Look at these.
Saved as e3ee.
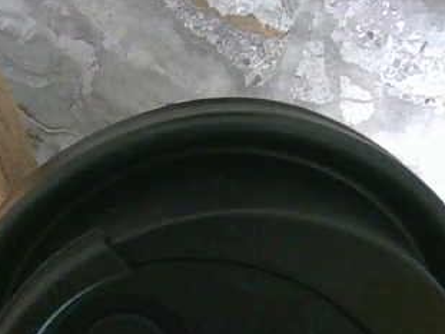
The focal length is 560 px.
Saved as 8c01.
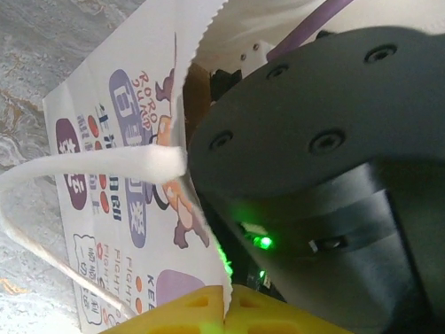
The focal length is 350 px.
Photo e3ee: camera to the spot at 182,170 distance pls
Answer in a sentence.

The camera is separated from the spot at 182,170 by 76 mm.

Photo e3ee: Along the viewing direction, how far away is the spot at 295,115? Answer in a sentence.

The range from the camera to the spot at 295,115 is 80 mm.

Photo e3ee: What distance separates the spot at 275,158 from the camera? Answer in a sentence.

The distance between the camera and the spot at 275,158 comes out to 80 mm.

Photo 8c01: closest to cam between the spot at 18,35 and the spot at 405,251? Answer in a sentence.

Checking the spot at 18,35 against the spot at 405,251, the one with less depth is the spot at 405,251.

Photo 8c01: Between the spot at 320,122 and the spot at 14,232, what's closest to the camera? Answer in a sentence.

Between the spot at 320,122 and the spot at 14,232, the one more in the foreground is the spot at 320,122.

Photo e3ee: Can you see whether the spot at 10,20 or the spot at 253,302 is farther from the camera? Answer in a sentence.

In terms of distance to the camera, between the spot at 10,20 and the spot at 253,302 the larger belongs to the spot at 10,20.

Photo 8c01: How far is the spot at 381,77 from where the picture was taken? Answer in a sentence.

The spot at 381,77 sits 66 mm from the camera.

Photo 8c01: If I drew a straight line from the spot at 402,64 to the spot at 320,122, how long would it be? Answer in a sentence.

A string stretched from the spot at 402,64 to the spot at 320,122 would measure 19 mm.

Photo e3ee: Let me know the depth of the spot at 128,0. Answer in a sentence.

The estimated depth of the spot at 128,0 from the camera is 175 mm.

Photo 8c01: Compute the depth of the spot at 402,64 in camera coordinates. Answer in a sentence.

The spot at 402,64 has a depth from the camera of 66 mm.

